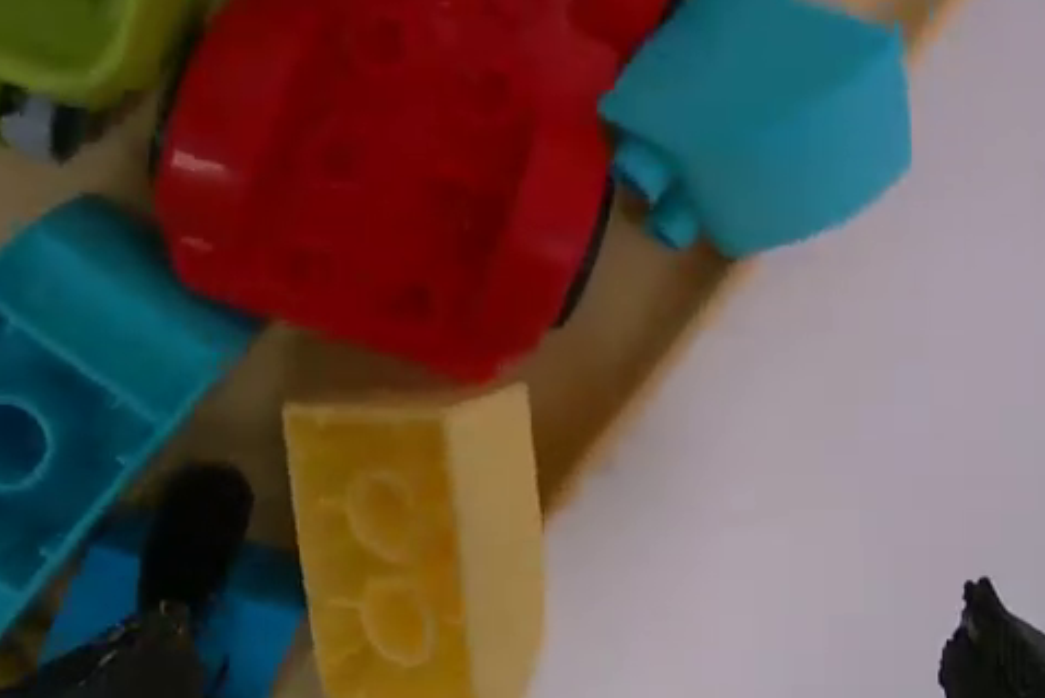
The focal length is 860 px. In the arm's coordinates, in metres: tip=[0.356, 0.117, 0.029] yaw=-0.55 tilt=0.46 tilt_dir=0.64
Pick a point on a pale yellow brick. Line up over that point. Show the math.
Pale yellow brick: pixel (420, 563)
Spot straight below the gripper: (532, 578)
Offset right in the image ≈ -0.015 m
Offset up in the image ≈ 0.002 m
Image right, in the arm's axes = (cos(yaw), sin(yaw)) = (cos(-0.55), sin(-0.55)) = (0.853, -0.523)
Image up, in the arm's axes = (-sin(yaw), cos(yaw)) = (0.523, 0.853)
Move = offset right × image right + offset up × image up = -0.015 × (0.853, -0.523) + 0.002 × (0.523, 0.853) = (-0.012, 0.010) m
Goal = tip + move = (0.356, 0.117) + (-0.012, 0.010) = (0.344, 0.127) m
Distance to move = √((-0.012)² + 0.010²) = 0.016 m
Lined up to begin with (within 0.02 m)? 0.016 < 0.02, so yes
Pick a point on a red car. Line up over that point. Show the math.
Red car: pixel (425, 97)
Spot straight below the gripper: (532, 578)
Offset right in the image ≈ -0.015 m
Offset up in the image ≈ 0.066 m
Image right, in the arm's axes = (cos(yaw), sin(yaw)) = (cos(-0.55), sin(-0.55)) = (0.853, -0.523)
Image up, in the arm's axes = (-sin(yaw), cos(yaw)) = (0.523, 0.853)
Move = offset right × image right + offset up × image up = -0.015 × (0.853, -0.523) + 0.066 × (0.523, 0.853) = (0.022, 0.064) m
Goal = tip + move = (0.356, 0.117) + (0.022, 0.064) = (0.378, 0.181) m
Distance to move = √(0.022² + 0.064²) = 0.068 m
Lined up to begin with (within 0.02 m)? 0.068 ≥ 0.02, so no
